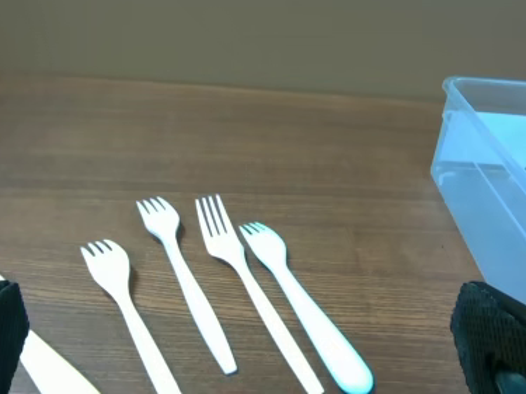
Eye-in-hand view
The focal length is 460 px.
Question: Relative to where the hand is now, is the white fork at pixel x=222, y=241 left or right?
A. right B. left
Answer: B

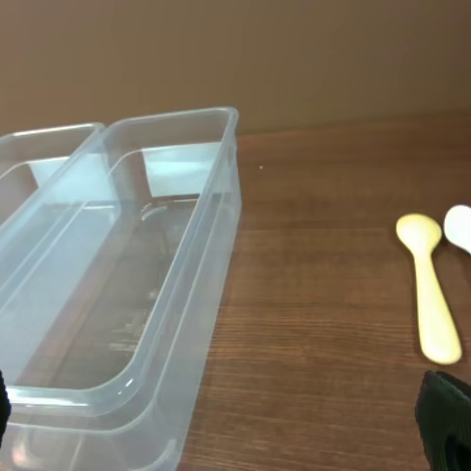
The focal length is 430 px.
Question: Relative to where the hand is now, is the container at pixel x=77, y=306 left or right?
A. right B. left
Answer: B

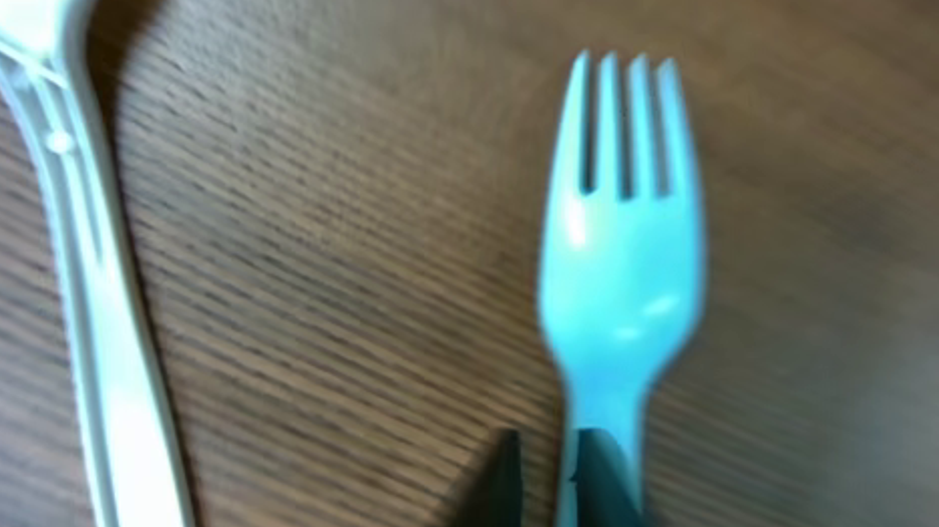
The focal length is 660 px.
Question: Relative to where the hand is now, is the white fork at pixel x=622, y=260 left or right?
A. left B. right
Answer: B

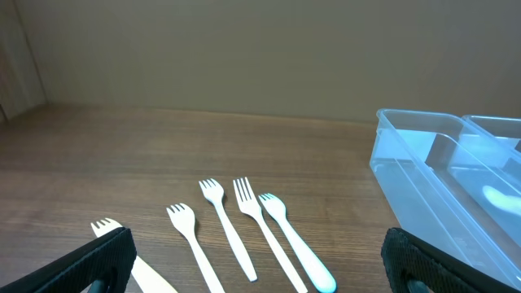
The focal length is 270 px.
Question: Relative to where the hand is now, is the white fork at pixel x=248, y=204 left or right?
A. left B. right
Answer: A

